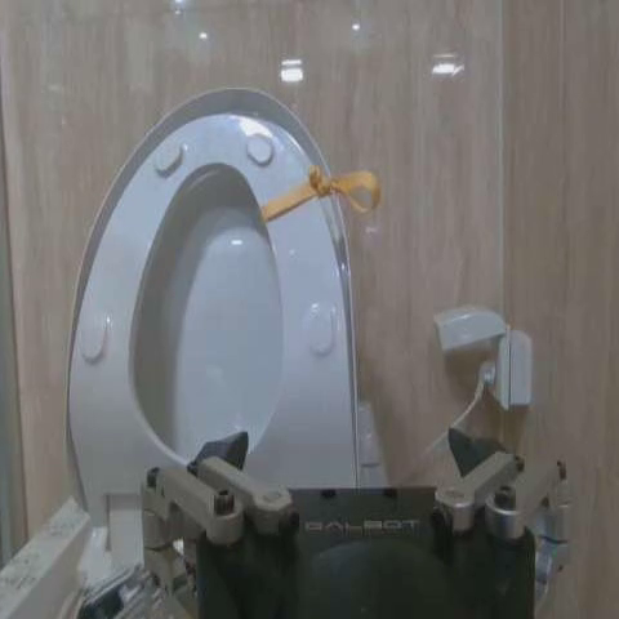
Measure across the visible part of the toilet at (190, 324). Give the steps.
Physical span: about 37.2 cm
Edges: (72, 330), (351, 318)
Span in pixels = sqrt((351 - 72)^2 + (330 - 318)^2) = 279 px
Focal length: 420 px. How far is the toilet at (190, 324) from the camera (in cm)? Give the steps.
Distance from the camera = focal length * physical span / span in pixels = 420 * 37.2 / 279 = 56.0 cm
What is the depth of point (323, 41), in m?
0.845
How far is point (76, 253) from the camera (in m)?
0.867
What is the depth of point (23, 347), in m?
0.870
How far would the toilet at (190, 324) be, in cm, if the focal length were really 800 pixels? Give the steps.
Distance from the camera = focal length * physical span / span in pixels = 800 * 37.2 / 279 = 106.7 cm
